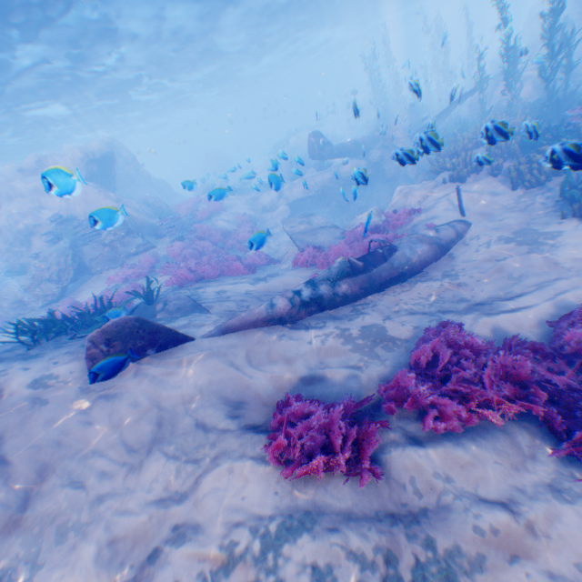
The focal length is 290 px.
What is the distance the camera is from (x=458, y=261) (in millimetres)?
7738

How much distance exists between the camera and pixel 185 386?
505cm

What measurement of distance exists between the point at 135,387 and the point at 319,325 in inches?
149

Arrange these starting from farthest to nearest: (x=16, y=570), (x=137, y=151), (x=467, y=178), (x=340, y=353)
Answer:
1. (x=137, y=151)
2. (x=467, y=178)
3. (x=340, y=353)
4. (x=16, y=570)

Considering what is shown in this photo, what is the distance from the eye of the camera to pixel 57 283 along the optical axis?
45.4 feet

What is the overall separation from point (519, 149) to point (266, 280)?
34.7ft

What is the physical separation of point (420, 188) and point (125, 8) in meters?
18.0

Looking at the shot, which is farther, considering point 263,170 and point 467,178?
point 263,170

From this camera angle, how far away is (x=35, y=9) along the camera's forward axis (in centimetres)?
1273

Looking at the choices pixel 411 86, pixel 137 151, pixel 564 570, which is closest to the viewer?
pixel 564 570

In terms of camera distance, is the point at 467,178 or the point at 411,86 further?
the point at 467,178

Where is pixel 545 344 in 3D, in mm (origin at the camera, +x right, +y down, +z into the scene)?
(4309, 902, 4934)

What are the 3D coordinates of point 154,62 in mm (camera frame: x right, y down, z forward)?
(-11089, -18531, 23578)

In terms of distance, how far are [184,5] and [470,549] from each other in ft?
85.5

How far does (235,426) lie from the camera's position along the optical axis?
14.3 feet

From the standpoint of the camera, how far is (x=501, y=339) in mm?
5016

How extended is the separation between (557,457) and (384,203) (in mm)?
18282

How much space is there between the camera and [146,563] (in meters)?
3.25

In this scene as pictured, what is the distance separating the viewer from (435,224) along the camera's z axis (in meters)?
9.78

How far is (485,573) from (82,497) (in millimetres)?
4800

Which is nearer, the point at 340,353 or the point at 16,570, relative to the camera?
the point at 16,570

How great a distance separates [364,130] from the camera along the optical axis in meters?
36.6

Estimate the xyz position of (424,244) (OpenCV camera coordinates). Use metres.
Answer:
(3.73, -1.31, 8.16)
